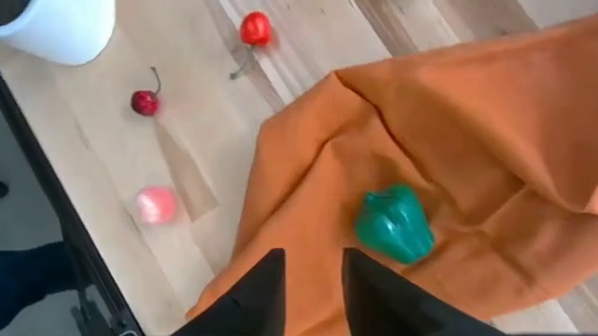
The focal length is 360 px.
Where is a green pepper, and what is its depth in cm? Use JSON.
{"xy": [396, 224], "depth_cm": 23.9}
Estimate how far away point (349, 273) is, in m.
0.097
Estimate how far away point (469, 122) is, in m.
0.223
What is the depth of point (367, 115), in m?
0.259
